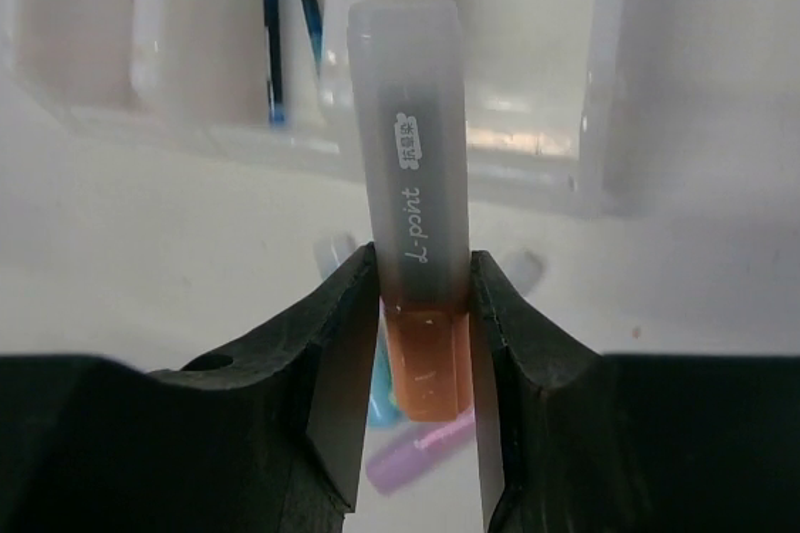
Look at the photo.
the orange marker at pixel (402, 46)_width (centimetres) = 2.2
